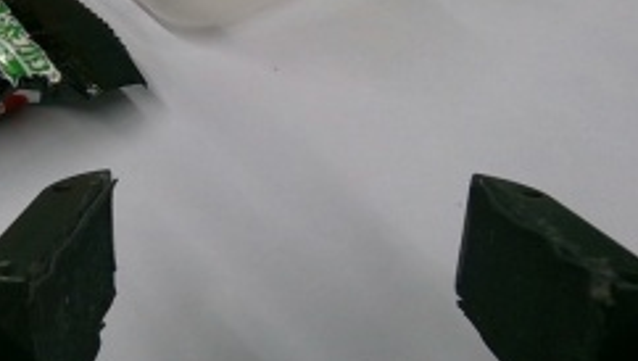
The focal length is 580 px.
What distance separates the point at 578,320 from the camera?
0.074 m

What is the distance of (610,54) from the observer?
26.3 centimetres

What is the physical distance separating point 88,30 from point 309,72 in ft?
0.270

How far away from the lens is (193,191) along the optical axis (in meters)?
0.176

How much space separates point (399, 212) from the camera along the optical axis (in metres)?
0.187

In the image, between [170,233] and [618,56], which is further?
[618,56]

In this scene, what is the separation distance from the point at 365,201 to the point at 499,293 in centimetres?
9.9

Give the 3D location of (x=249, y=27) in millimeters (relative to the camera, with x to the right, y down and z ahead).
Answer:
(-28, -61, 227)

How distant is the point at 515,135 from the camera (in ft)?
0.720

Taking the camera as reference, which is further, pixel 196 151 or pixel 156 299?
pixel 196 151

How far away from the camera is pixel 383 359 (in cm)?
15.7

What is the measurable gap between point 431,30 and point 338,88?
0.192 ft

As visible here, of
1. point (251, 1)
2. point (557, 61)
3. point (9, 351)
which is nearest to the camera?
point (9, 351)

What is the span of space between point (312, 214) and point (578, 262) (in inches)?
4.33

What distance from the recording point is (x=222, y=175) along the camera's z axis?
0.182 metres

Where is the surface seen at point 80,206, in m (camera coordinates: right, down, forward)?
(-0.034, 0.004, 0.079)

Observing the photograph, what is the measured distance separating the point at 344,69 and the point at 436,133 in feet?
0.138

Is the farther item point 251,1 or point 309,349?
point 251,1

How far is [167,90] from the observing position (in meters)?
0.198

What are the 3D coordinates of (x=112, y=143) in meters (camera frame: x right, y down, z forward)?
(-0.067, -0.012, 0.179)

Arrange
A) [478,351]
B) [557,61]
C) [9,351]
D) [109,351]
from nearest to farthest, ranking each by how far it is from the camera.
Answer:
1. [9,351]
2. [109,351]
3. [478,351]
4. [557,61]

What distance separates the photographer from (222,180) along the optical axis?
0.591ft

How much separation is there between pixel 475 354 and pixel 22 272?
13.2cm
